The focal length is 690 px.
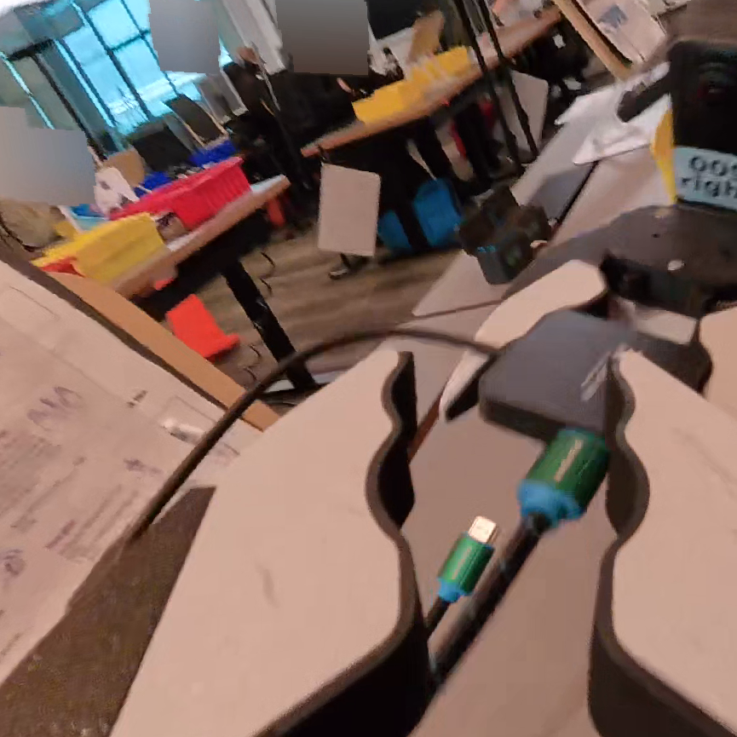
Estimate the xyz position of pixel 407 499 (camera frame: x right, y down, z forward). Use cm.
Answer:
(0.7, 2.1, 10.8)

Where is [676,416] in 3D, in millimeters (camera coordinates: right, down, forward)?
(48, 7, 97)

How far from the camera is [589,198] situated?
1.08 metres

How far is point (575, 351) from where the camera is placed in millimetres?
223

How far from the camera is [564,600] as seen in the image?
1.383ft

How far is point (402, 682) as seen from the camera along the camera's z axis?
0.07m

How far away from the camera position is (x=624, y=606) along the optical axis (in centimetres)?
6.9

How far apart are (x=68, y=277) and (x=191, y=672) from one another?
50.4 centimetres

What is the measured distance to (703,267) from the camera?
24.9cm

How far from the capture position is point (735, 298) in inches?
9.56

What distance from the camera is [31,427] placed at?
0.46 metres

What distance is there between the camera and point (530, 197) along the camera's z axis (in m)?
1.25

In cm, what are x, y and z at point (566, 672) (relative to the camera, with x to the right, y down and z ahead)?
(11.8, 18.0, 37.6)
